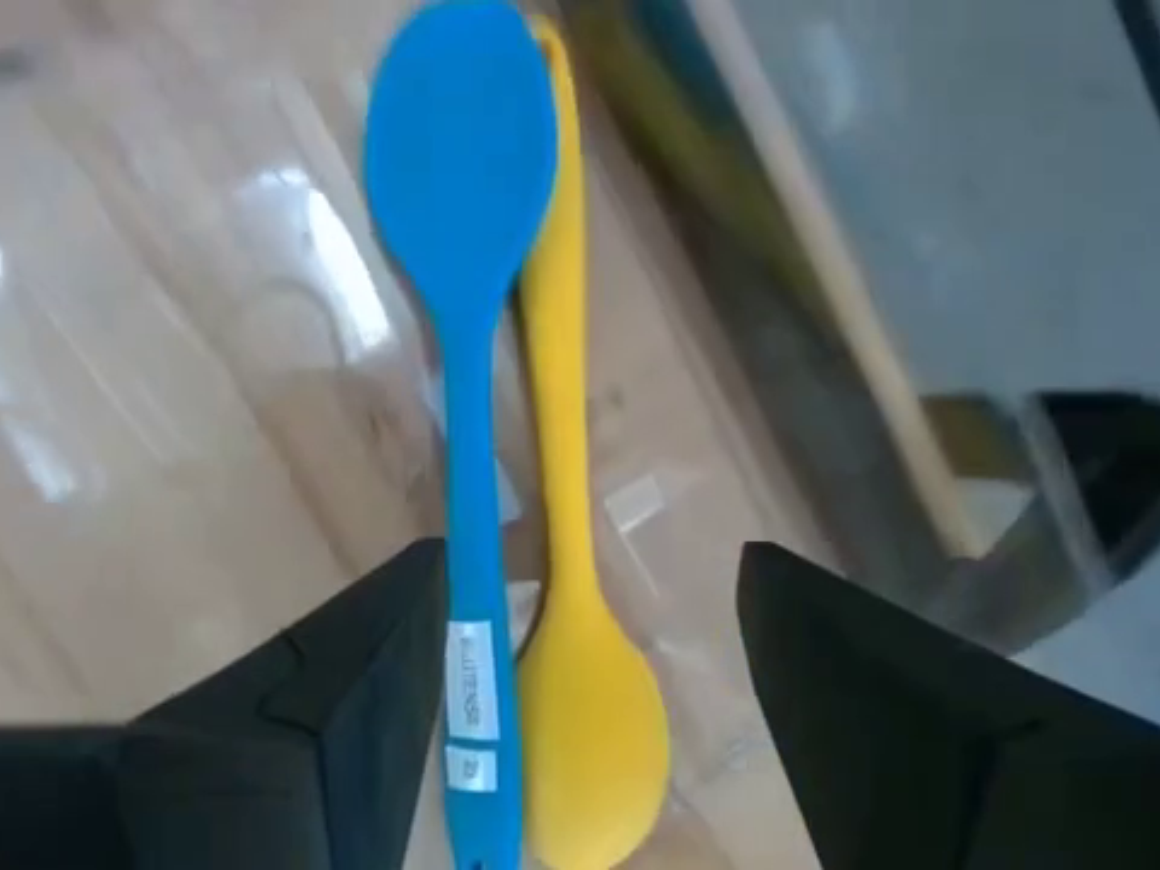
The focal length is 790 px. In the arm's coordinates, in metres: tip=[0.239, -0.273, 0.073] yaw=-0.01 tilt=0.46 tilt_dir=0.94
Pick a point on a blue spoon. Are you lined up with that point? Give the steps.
Blue spoon: pixel (460, 460)
Where the gripper would land: (491, 528)
Gap right in the picture ≈ -0.006 m
Gap up in the picture ≈ 0.015 m
Picture right, in the arm's axes = (cos(yaw), sin(yaw)) = (cos(-0.01), sin(-0.01)) = (1.000, -0.010)
Picture up, in the arm's axes = (-sin(yaw), cos(yaw)) = (0.010, 1.000)
Move = gap right × picture right + gap up × picture up = -0.006 × (1.000, -0.010) + 0.015 × (0.010, 1.000) = (-0.006, 0.015) m
Goal = tip + move = (0.239, -0.273) + (-0.006, 0.015) = (0.233, -0.258) m
Distance to move = √((-0.006)² + 0.015²) = 0.016 m
Lined up (within 0.02 m)? 0.016 < 0.02, so yes
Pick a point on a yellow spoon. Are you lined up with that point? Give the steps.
Yellow spoon: pixel (569, 605)
Where the gripper would land: (491, 528)
Gap right in the picture ≈ 0.021 m
Gap up in the picture ≈ -0.020 m
Picture right, in the arm's axes = (cos(yaw), sin(yaw)) = (cos(-0.01), sin(-0.01)) = (1.000, -0.010)
Picture up, in the arm's axes = (-sin(yaw), cos(yaw)) = (0.010, 1.000)
Move = gap right × picture right + gap up × picture up = 0.021 × (1.000, -0.010) + (-0.020) × (0.010, 1.000) = (0.021, -0.020) m
Goal = tip + move = (0.239, -0.273) + (0.021, -0.020) = (0.260, -0.293) m
Distance to move = √(0.021² + (-0.020)²) = 0.029 m
Lined up (within 0.02 m)? 0.029 ≥ 0.02, so no
